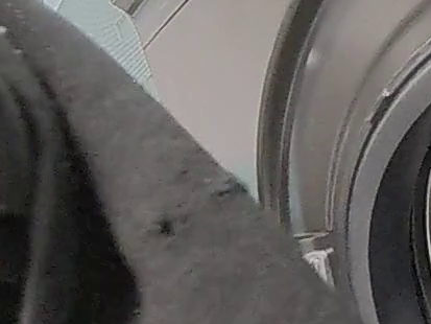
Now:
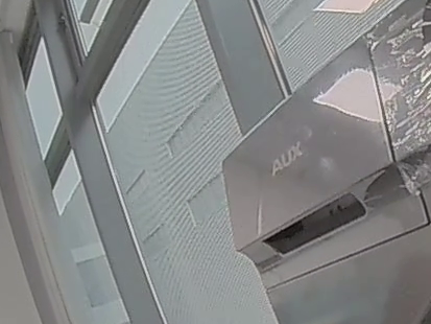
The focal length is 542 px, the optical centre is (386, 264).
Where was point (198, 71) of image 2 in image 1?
out of view
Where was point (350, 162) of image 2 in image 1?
out of view
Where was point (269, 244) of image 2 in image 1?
out of view
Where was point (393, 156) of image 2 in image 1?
out of view
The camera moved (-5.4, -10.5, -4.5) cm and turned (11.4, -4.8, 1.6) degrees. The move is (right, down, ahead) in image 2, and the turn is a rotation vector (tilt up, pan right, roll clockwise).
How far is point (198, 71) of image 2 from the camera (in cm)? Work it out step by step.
Match in image 1: out of view, so can't triangulate
Depth by eye: about 183.5 cm
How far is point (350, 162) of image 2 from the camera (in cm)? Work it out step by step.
Match in image 1: out of view, so can't triangulate
Depth by eye: about 33.2 cm
